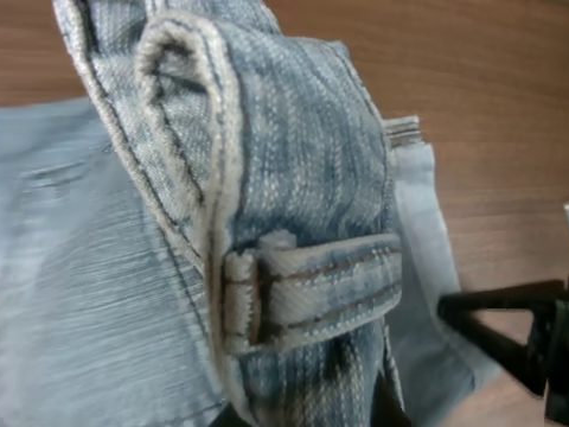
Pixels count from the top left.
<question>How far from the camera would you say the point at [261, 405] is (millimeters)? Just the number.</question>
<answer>62</answer>
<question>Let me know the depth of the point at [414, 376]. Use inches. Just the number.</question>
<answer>10.4</answer>
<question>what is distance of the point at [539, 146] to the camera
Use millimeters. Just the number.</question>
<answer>360</answer>
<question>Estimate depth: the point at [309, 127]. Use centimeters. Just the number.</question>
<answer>7.8</answer>
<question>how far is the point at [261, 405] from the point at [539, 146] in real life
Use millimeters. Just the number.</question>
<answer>405</answer>
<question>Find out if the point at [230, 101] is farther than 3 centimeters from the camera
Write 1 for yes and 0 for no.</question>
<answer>1</answer>
